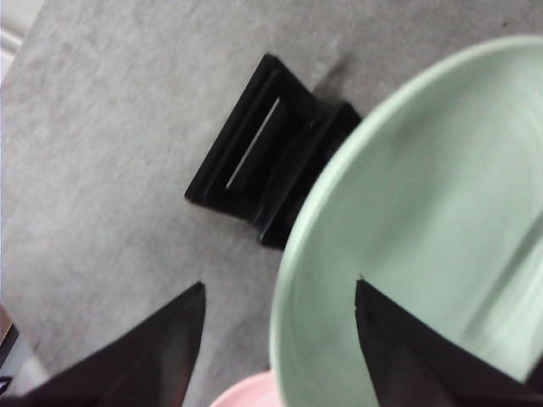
- how far between the green plate at [424, 212] and the point at [109, 192]
(a) 13.8 inches (b) 8.1 inches (c) 23.4 inches (d) 4.8 inches
- (a) 13.8 inches
- What's the depth of the point at [109, 192] in this frame?
(a) 16.6 inches (b) 31.7 inches (c) 116.1 inches (d) 60.7 inches
- (a) 16.6 inches
- What's the depth to the green plate at [424, 212]?
(a) 3.5 inches (b) 14.5 inches (c) 7.1 inches (d) 1.7 inches
- (c) 7.1 inches
